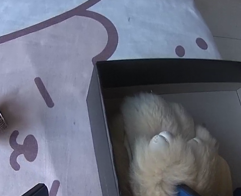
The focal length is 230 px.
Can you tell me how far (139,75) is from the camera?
19.0cm

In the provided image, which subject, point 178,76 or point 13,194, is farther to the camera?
point 178,76

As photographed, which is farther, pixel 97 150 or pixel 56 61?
pixel 56 61

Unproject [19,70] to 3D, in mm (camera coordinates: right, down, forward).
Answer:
(-103, -31, 217)

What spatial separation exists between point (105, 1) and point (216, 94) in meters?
0.18

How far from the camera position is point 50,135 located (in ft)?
0.65

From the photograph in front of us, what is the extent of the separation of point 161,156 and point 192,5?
0.28 meters

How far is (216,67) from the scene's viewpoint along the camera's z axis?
0.21 meters

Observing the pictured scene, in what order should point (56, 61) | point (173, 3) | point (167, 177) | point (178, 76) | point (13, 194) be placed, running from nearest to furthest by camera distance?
point (167, 177)
point (13, 194)
point (178, 76)
point (56, 61)
point (173, 3)

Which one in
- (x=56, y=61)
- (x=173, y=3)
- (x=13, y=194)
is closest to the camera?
(x=13, y=194)

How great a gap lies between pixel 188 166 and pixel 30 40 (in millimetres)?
206

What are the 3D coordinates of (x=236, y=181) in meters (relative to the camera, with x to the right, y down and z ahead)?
(0.135, 0.090, 0.221)

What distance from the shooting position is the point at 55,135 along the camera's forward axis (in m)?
0.20

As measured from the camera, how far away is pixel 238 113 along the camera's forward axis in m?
0.26

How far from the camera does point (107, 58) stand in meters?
0.24

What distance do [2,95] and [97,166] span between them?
0.12m

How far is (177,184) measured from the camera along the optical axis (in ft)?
0.43

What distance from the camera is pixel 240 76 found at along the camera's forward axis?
0.23 meters

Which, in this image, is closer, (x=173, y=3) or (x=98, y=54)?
(x=98, y=54)

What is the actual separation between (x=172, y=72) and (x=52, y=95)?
0.376ft

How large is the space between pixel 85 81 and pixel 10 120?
0.275ft

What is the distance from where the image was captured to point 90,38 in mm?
251

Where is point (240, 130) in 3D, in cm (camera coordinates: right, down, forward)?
(14.9, 3.5, 24.9)
